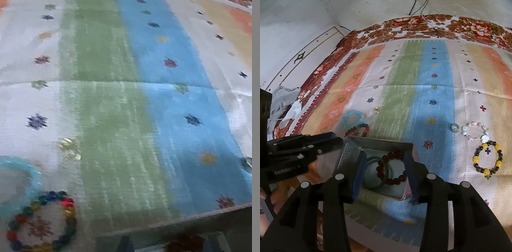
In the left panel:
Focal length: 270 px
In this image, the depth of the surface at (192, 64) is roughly 433 mm.
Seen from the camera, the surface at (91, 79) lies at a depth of 358 mm.
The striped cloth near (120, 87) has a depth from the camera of 359 mm.
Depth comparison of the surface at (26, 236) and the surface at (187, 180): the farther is the surface at (187, 180).
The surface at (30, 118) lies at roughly 297 mm from the camera.
